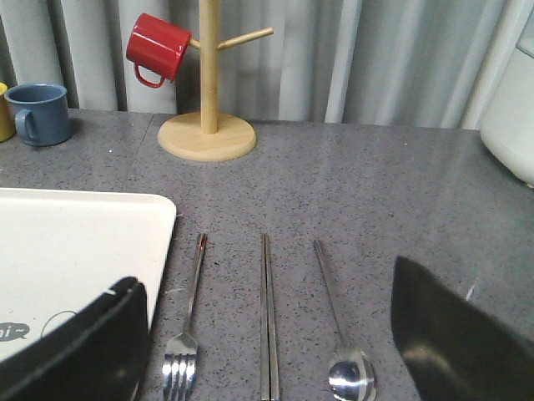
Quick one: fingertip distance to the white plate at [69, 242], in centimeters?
36.4 cm
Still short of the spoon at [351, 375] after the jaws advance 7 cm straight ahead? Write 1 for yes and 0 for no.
1
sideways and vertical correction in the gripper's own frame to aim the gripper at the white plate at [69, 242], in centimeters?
Left 20.3 cm / down 12.6 cm
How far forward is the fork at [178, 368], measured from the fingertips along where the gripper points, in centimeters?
14.5 cm
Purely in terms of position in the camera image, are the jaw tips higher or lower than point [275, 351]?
Higher
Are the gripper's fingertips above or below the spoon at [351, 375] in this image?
Above
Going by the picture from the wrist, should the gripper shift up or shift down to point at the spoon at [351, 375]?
Down
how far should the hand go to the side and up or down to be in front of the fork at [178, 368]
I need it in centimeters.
Left 6.8 cm / down 16.1 cm
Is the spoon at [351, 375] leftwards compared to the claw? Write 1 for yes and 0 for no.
0
